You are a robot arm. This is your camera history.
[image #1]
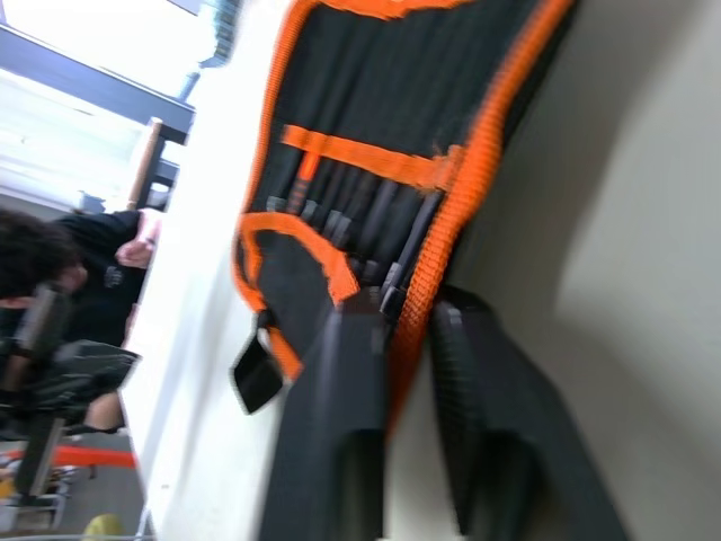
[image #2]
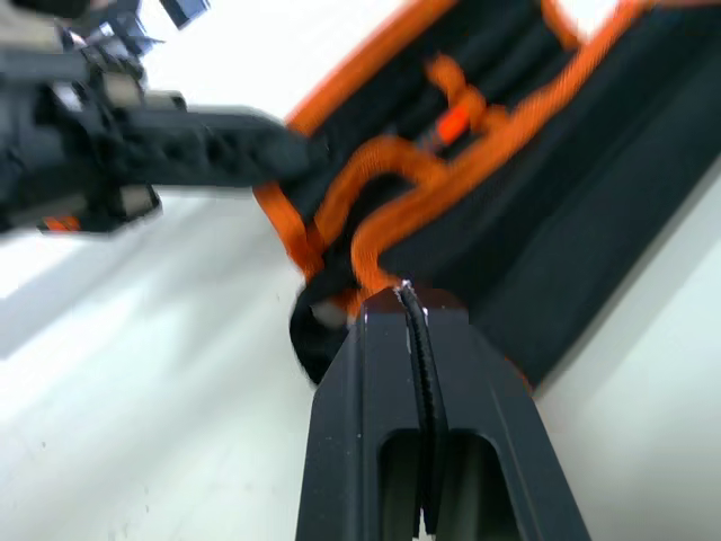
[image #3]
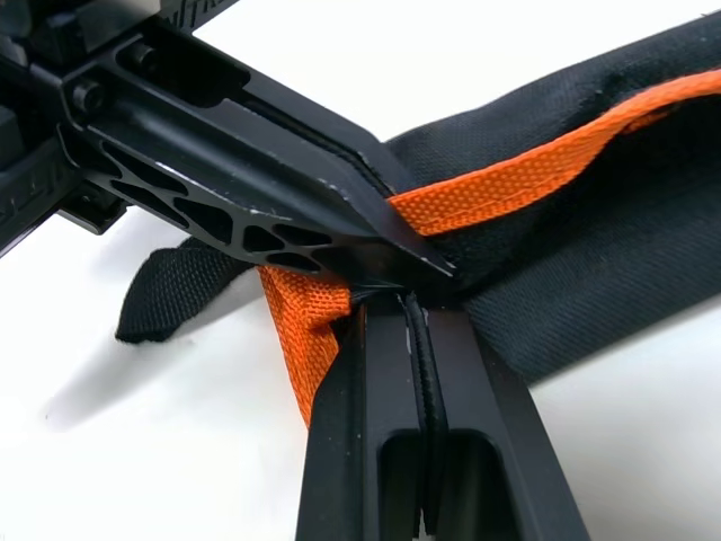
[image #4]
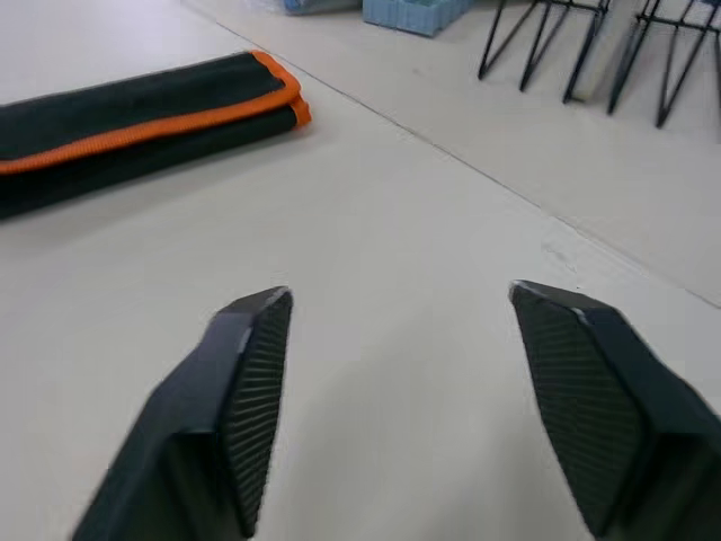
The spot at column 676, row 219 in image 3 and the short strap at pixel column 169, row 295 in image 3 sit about 12.1 centimeters from each other.
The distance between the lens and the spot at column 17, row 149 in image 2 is 12.8 centimeters.
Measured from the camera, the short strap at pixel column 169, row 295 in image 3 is 11.9 centimeters away.
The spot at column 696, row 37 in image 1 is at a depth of 8.3 centimeters.
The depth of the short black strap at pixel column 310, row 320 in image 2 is 14.2 centimeters.
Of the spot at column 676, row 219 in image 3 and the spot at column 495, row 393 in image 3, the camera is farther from the spot at column 676, row 219 in image 3.
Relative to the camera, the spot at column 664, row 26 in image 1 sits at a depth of 8.7 centimeters.
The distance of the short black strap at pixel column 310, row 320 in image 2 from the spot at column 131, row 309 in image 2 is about 11.1 centimeters.
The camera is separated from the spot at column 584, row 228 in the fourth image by 19.9 centimeters.
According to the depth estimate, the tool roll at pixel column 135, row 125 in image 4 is 21.3 centimeters from the camera.
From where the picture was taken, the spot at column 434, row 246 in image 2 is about 13.6 centimeters away.
